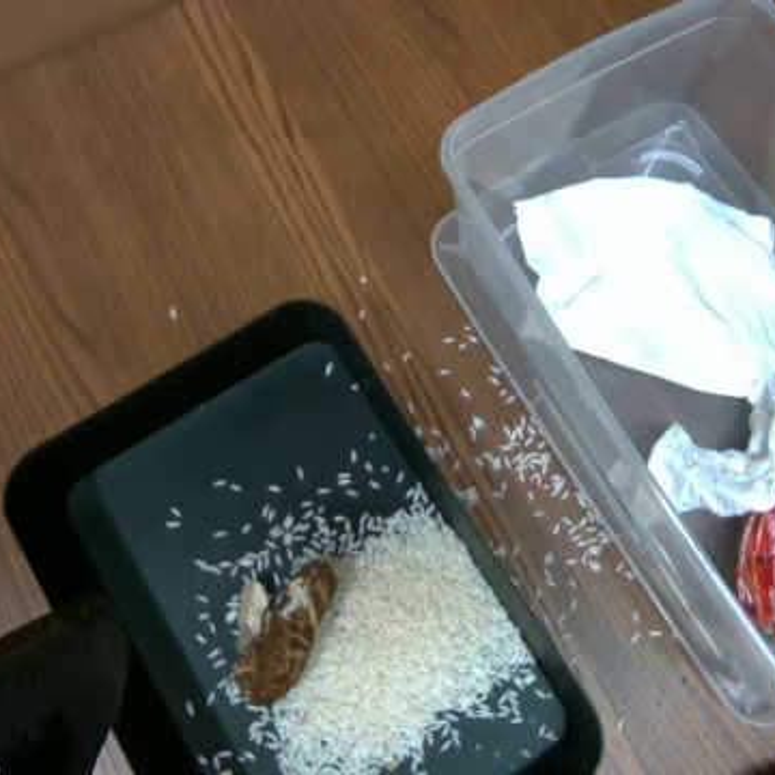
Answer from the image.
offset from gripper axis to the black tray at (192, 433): 147 mm to the left, 117 mm down
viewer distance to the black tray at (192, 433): 382 mm
